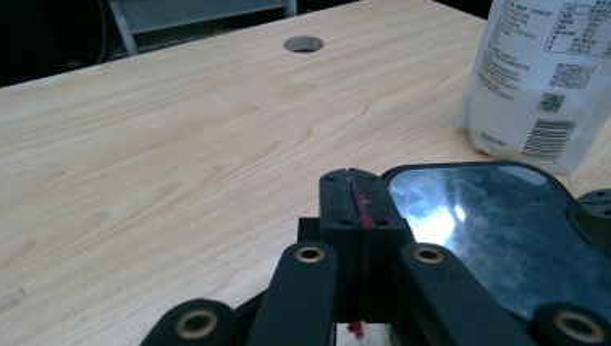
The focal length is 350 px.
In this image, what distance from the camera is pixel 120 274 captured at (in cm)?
20.5

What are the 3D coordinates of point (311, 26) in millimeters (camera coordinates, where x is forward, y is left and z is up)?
(467, -8, 193)

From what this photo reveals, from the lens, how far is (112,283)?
0.20m

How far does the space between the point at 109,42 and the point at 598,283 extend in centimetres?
179.7

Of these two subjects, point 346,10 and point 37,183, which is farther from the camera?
point 346,10

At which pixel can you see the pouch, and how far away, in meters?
[560,65], 0.208 meters

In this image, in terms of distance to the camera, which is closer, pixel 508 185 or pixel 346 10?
pixel 508 185

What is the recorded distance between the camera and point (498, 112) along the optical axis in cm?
24.4

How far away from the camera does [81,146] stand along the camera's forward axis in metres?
0.29

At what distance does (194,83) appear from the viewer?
364 mm

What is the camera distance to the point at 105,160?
27.9cm

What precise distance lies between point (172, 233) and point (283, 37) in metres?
0.31

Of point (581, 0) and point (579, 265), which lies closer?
point (579, 265)

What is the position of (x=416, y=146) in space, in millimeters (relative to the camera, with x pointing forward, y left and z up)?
(284, -90, 22)

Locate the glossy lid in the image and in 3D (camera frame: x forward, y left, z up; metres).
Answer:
(513, 235), at (0.099, -0.060, -0.018)

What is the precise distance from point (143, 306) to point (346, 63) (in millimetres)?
308

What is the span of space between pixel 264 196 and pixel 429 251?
183 millimetres

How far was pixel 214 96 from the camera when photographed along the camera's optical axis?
13.62 inches

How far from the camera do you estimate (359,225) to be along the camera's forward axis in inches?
3.14
